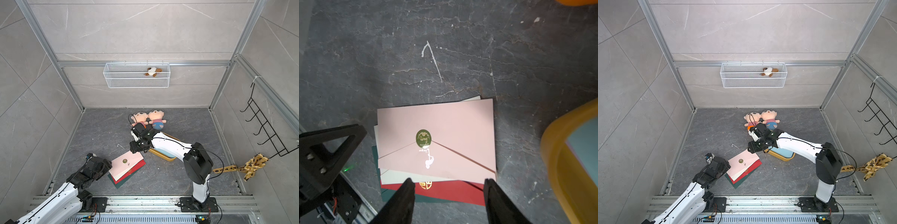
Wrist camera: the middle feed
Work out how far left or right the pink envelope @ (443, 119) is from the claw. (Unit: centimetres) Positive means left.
1.4

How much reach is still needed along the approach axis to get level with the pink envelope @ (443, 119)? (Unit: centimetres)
11.1

